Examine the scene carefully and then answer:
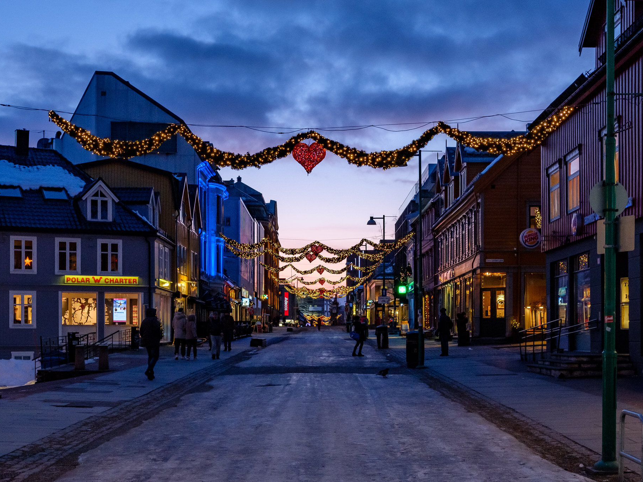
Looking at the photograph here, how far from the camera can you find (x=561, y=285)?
26.6 m

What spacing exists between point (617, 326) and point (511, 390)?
5.26 meters

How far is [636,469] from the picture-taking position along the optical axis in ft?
29.4

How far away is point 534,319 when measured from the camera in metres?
40.2

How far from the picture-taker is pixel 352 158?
65.0ft

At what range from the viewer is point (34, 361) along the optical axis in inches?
1213

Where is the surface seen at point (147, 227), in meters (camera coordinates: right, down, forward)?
(-8.89, -0.67, 40.88)

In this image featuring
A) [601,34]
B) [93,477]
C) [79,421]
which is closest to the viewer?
[93,477]

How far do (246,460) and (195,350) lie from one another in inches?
823

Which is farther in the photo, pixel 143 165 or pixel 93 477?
pixel 143 165

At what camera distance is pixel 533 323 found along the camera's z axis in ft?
131

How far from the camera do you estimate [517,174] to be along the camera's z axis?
4033cm

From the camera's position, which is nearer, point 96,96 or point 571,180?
point 571,180

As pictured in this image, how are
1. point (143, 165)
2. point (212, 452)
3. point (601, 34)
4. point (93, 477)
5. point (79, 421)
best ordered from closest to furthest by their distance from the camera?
point (93, 477), point (212, 452), point (79, 421), point (601, 34), point (143, 165)

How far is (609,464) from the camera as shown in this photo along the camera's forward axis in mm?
8698

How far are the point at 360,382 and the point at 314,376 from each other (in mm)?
2140

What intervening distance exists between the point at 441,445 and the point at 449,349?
25639 mm

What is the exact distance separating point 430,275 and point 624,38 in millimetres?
44020

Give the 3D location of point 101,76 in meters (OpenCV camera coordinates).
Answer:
(-14.48, -10.85, 52.57)

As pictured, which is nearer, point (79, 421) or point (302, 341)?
point (79, 421)

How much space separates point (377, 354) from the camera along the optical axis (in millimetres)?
33964

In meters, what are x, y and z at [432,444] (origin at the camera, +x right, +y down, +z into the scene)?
(1.46, 2.67, 10.52)

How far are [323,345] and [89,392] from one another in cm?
2793
